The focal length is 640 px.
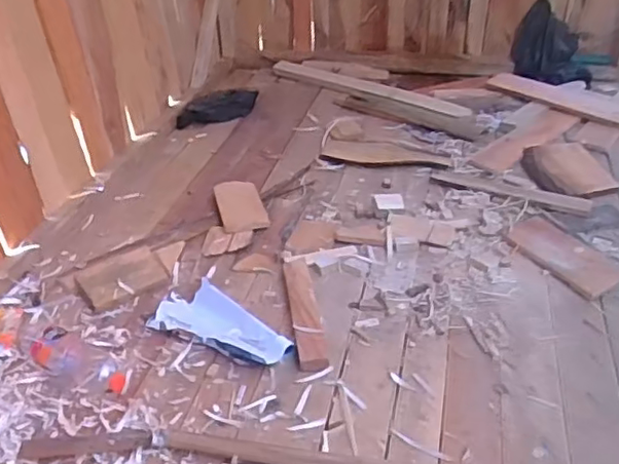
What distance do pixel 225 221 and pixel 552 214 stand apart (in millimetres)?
705

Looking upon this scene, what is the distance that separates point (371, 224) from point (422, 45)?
104.5 centimetres

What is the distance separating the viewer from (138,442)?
0.922 m

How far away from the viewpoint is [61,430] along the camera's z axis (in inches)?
37.26

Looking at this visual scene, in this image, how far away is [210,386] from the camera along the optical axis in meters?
1.020

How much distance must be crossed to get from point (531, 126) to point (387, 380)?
1.005 metres

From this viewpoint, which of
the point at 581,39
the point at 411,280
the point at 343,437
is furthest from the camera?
the point at 581,39

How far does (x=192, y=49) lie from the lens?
208.5 centimetres

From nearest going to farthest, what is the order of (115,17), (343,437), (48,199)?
(343,437)
(48,199)
(115,17)

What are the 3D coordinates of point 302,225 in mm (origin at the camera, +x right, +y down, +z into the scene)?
(-14, -14, 1380)

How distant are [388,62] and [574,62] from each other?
1.936ft

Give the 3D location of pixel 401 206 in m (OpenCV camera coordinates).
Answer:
(0.203, -0.056, 1.415)

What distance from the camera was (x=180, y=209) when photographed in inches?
59.23

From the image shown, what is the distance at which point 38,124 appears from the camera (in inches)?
53.54

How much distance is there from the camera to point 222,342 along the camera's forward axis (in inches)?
41.50

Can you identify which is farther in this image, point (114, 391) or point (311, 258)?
point (311, 258)

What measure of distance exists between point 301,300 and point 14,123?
0.688 meters

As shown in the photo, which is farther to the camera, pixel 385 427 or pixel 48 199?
pixel 48 199

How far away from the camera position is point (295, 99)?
79.67 inches

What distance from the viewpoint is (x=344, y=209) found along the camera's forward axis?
1.462 m

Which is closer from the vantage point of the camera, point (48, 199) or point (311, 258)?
point (311, 258)

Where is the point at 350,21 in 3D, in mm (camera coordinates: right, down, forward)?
(142, -737, 2242)

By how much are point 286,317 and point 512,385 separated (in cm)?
40.1
